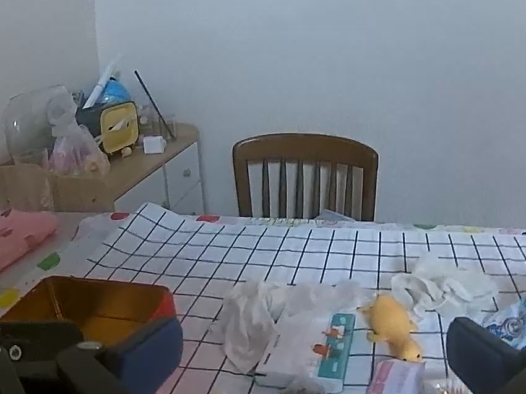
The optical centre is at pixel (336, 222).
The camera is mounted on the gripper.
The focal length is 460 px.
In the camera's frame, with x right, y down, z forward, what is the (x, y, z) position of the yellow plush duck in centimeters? [7.9, 11.3, 48.8]
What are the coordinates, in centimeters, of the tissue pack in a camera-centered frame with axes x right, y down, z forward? [0.1, 13.6, 45.0]
